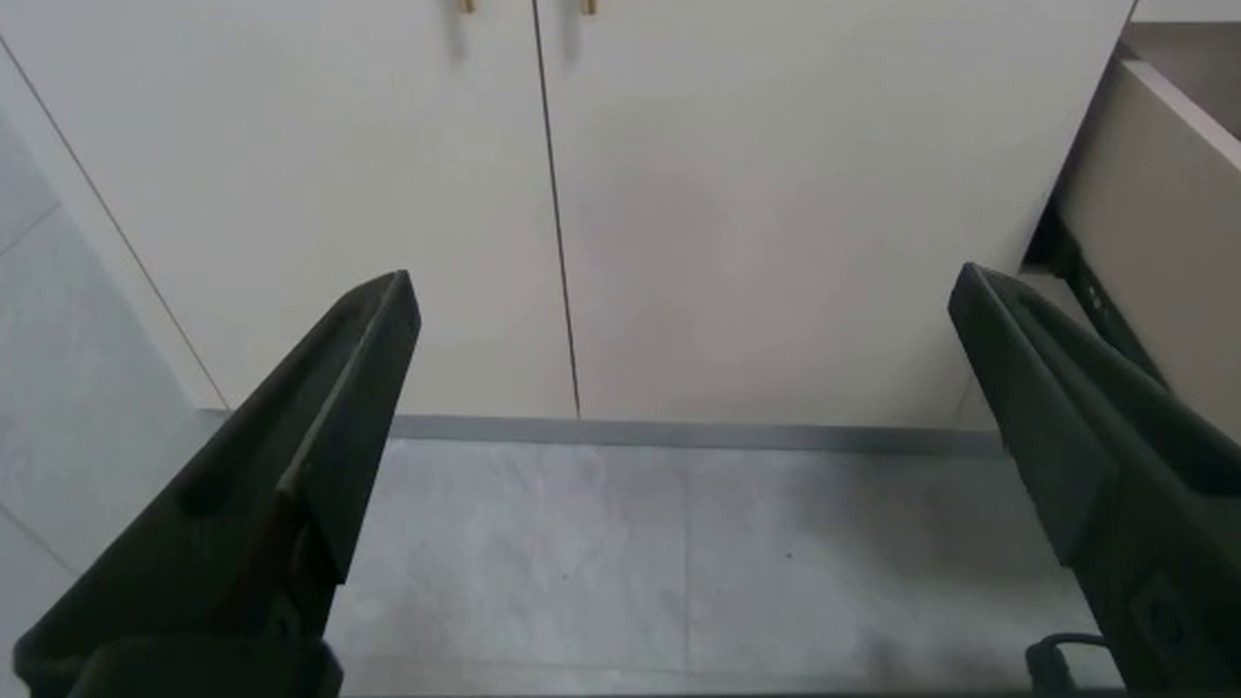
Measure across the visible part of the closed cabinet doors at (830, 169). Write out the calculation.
Physical size ≈ 40.4 cm
Opposite edges: (555, 169), (1057, 169)
Apparent size = 1057 − 555 = 502 px
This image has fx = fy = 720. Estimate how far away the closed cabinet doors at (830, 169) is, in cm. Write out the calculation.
Distance from the camera = focal length × physical size ÷ apparent size = 720 × 40.4 ÷ 502 = 57.9 cm
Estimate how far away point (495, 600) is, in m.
0.78
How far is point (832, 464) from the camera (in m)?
0.88
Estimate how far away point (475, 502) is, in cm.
86.0
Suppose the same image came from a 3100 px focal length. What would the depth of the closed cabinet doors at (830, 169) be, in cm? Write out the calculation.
Distance from the camera = focal length × physical size ÷ apparent size = 3100 × 40.4 ÷ 502 = 249.5 cm
